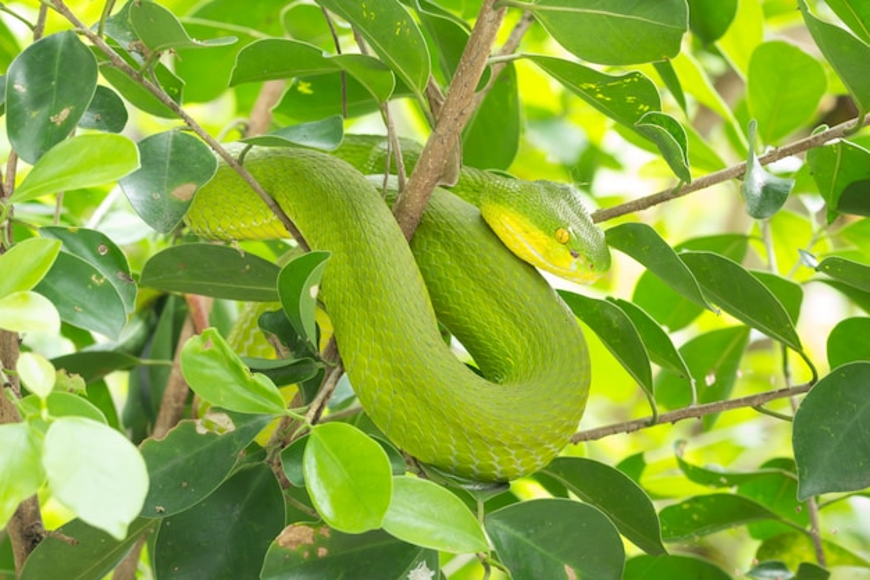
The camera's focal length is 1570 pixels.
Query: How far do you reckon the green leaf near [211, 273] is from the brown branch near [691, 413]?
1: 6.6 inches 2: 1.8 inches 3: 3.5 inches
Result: 1
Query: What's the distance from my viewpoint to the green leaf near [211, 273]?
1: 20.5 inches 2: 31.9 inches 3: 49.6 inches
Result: 1
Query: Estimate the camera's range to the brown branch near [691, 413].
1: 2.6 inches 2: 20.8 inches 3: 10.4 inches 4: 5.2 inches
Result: 2
